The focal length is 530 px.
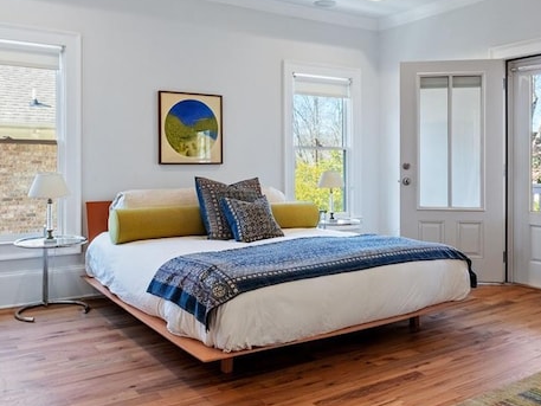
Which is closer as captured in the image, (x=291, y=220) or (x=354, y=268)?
(x=354, y=268)

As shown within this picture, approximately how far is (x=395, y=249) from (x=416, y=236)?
2042 mm

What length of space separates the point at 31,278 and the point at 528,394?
362 cm

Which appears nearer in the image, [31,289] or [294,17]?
[31,289]

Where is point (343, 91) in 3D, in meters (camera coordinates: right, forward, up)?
(0.82, 5.87, 1.25)

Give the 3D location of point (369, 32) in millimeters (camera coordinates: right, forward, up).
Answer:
(1139, 5979, 1952)

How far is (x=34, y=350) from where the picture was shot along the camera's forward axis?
317 centimetres

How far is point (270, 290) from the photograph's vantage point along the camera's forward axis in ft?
8.64

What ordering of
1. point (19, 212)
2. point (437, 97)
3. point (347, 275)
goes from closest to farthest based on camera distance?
1. point (347, 275)
2. point (19, 212)
3. point (437, 97)

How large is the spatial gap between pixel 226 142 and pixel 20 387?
299 centimetres

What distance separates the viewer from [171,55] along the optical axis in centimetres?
477

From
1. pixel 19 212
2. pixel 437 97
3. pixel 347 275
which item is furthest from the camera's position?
pixel 437 97

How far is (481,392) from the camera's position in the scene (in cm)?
254

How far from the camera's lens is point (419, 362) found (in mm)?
2952

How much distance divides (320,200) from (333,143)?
668 millimetres

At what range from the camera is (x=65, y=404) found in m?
2.45

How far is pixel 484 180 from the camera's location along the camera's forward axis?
497 cm

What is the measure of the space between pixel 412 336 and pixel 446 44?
327 centimetres

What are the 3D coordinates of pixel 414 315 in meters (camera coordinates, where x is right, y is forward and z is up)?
(0.91, 3.33, -0.71)

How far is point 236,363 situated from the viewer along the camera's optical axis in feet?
9.65

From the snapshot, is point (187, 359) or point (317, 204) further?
point (317, 204)

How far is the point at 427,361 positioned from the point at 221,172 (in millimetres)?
2773

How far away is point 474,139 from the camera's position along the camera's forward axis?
5.07 meters
